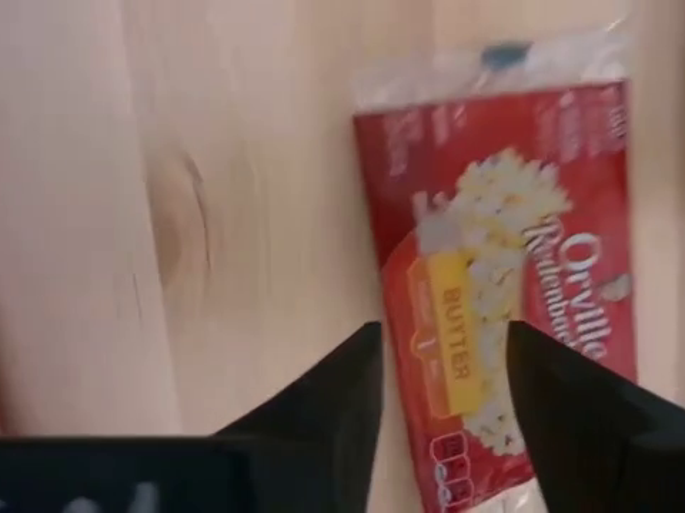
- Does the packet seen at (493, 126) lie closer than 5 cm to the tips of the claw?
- no
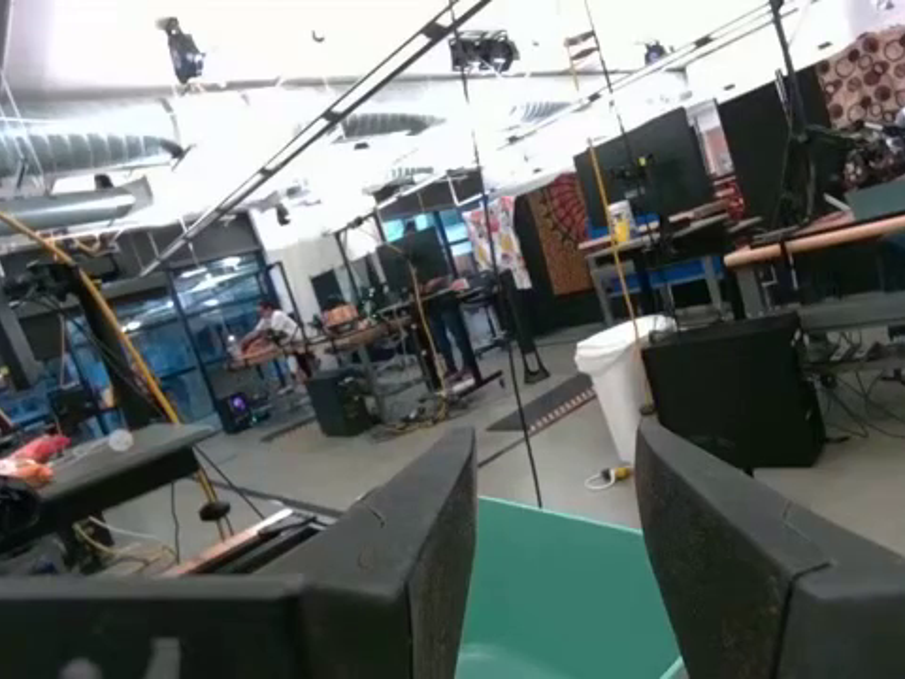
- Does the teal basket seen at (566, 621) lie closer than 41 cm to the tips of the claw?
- yes
